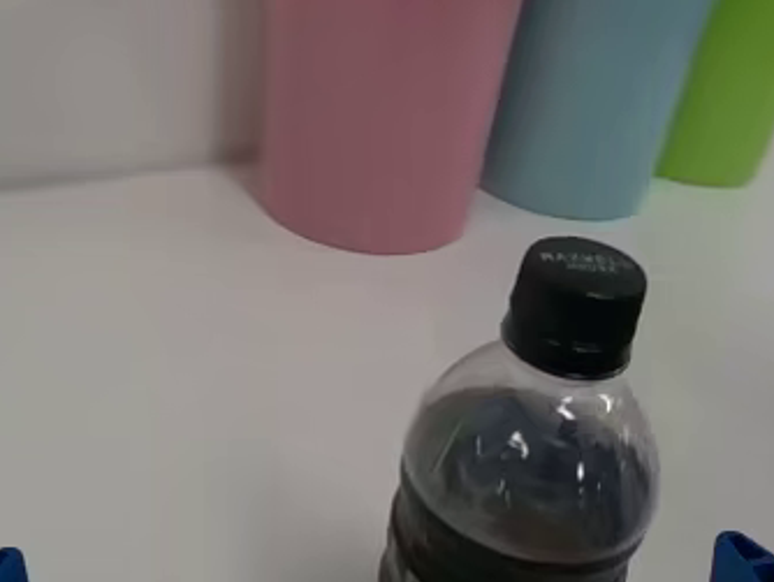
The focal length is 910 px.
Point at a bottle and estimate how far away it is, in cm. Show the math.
Location: (520, 504)
Endpoints: (402, 478), (626, 568)
Span in pixels = sqrt((626 - 402)**2 + (568 - 478)**2) = 241 px
Physical span ~ 6.2 cm
Depth = focal length * physical span / span in pixels = 910 * 6.2 / 241 = 23.4 cm
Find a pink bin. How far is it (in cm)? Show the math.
Location: (392, 15)
Endpoints: (270, 30), (502, 72)
Span in pixels = sqrt((502 - 270)**2 + (72 - 30)**2) = 236 px
Physical span ~ 14.5 cm
Depth = focal length * physical span / span in pixels = 910 * 14.5 / 236 = 55.9 cm
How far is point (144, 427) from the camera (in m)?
0.418
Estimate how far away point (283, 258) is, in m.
0.570
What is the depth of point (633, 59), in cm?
61.7
